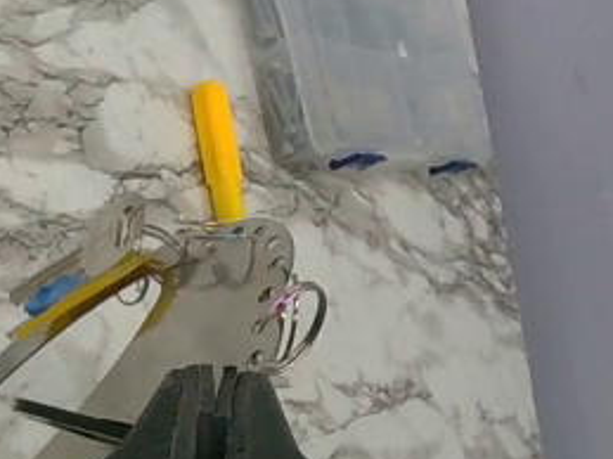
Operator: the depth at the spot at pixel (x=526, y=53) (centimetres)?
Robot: Around 81.4 centimetres.
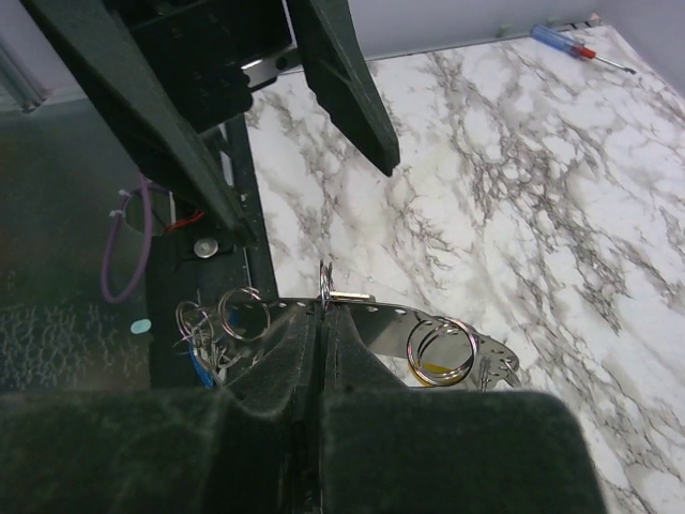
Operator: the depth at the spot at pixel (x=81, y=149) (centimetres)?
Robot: Around 62.6 centimetres.
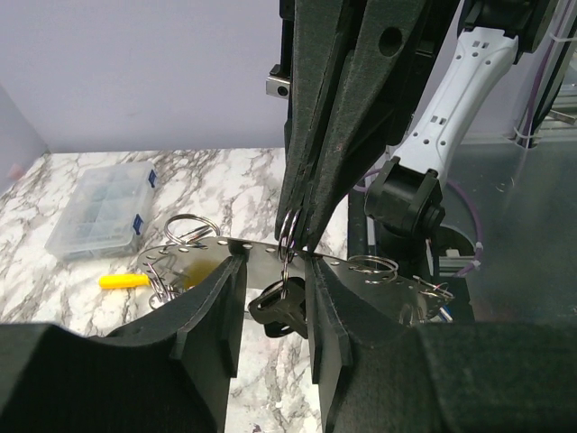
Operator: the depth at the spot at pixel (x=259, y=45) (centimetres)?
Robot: Around 62.5 centimetres.
